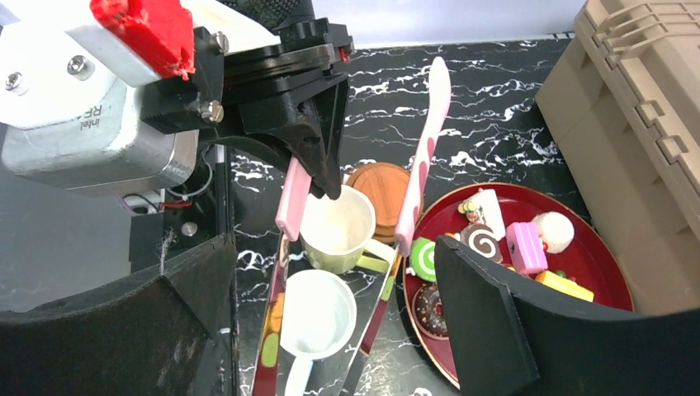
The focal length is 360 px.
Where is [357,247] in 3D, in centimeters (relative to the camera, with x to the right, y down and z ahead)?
(0.7, 4.7, 37.0)

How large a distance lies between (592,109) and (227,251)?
550 mm

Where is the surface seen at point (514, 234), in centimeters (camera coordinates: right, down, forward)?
(22.2, 4.5, 48.3)

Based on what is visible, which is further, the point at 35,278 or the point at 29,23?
the point at 35,278

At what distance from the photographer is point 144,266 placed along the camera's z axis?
0.452 metres

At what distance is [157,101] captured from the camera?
8.1cm

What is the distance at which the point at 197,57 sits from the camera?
0.082 m

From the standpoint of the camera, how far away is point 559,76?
55.9 cm

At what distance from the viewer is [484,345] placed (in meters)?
0.096

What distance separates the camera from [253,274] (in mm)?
461

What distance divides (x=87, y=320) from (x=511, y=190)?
542 mm

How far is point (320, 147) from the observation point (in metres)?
0.182

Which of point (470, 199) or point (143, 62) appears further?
point (470, 199)

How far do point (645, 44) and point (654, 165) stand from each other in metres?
0.140

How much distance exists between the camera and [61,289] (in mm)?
433

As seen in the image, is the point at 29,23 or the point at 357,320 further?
the point at 357,320

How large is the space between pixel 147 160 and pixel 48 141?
0.022 m

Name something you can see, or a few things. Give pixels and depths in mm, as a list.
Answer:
- brown coaster (384,186): 486 mm
